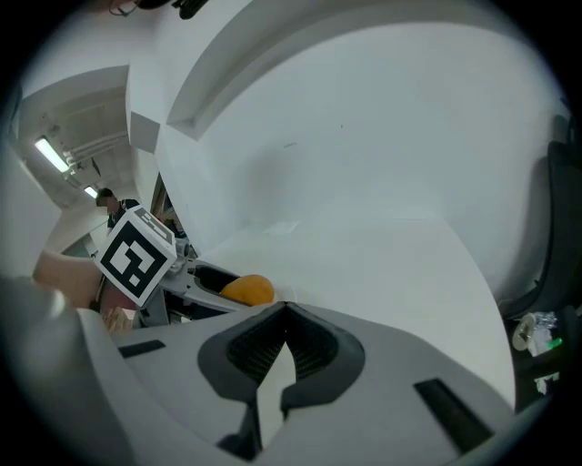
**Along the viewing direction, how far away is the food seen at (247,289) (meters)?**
0.194 m

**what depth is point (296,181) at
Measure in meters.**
0.462 m

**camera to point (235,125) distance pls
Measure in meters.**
0.462 m

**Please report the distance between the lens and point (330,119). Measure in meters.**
0.308 m

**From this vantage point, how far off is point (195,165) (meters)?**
0.648 m

